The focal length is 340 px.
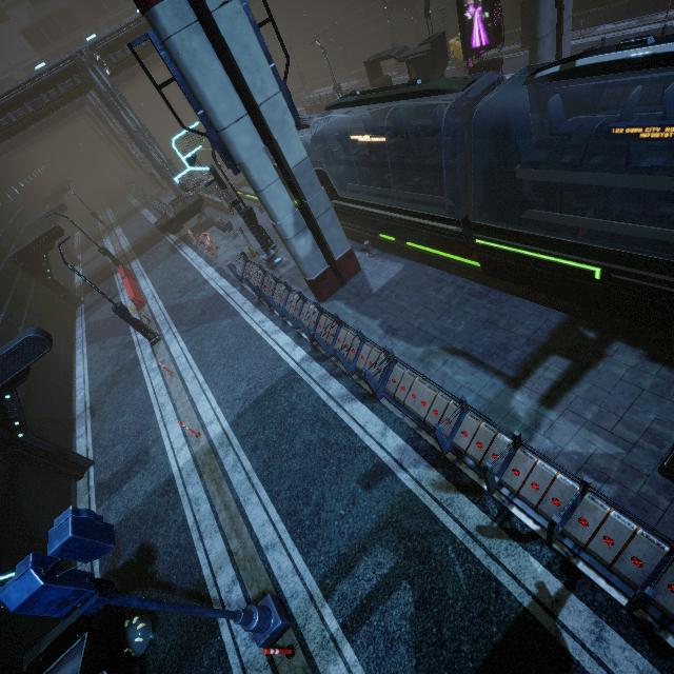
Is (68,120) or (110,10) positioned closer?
(68,120)

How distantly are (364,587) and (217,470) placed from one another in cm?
545

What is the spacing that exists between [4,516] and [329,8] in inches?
2054

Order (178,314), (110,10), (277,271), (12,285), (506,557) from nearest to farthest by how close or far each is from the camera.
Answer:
(506,557) → (277,271) → (178,314) → (12,285) → (110,10)

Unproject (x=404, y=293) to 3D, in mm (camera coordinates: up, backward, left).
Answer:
(1542, -11891, -2397)

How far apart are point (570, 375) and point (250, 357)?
10238 mm

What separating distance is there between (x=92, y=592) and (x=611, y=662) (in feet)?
23.6

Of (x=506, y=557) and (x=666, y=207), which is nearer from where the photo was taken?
(x=506, y=557)

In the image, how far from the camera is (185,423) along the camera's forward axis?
39.5 feet

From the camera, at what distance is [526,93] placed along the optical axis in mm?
8391

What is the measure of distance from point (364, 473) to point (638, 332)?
7989mm

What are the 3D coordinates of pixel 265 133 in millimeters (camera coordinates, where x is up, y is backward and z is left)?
(5745, -9500, 2004)

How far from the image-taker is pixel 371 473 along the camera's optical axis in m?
8.21

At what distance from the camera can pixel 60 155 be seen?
261 feet

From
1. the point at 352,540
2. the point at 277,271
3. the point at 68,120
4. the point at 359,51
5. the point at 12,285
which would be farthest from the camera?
the point at 68,120

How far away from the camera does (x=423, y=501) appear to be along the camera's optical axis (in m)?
7.34

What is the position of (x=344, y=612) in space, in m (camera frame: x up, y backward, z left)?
(-5.42, -6.63, -0.16)

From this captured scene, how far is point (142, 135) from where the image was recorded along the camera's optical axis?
30844 mm

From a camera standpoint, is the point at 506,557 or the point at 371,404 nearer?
the point at 506,557

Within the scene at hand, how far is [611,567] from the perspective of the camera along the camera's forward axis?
5.35 metres

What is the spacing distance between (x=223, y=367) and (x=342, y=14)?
4436 cm

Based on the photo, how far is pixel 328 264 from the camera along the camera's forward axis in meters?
12.9

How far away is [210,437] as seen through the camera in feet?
36.8
